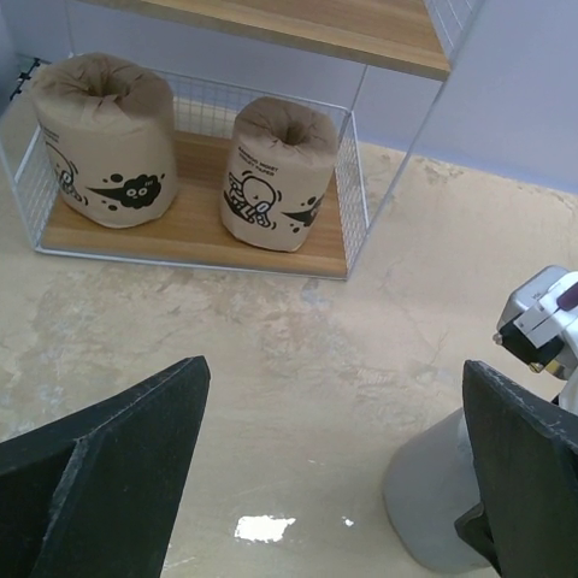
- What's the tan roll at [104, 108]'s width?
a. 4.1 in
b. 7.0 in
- a
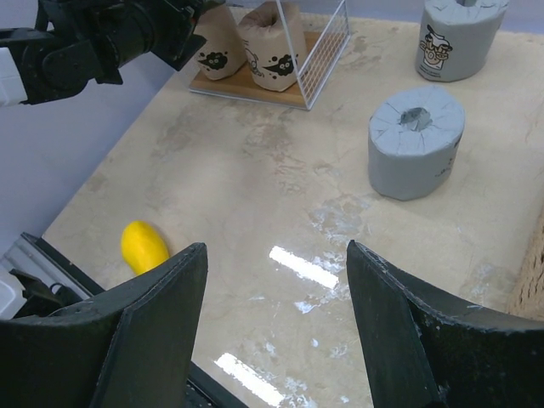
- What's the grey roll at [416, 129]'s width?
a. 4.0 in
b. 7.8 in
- a
